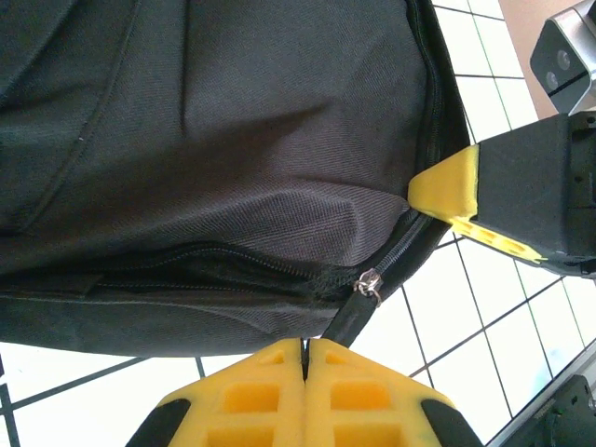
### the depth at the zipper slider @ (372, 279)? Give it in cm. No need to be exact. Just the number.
14

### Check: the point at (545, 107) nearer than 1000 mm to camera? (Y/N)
Y

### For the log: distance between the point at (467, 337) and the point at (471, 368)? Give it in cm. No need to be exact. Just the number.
3

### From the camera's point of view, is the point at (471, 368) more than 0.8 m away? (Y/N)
N

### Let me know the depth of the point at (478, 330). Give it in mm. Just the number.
393

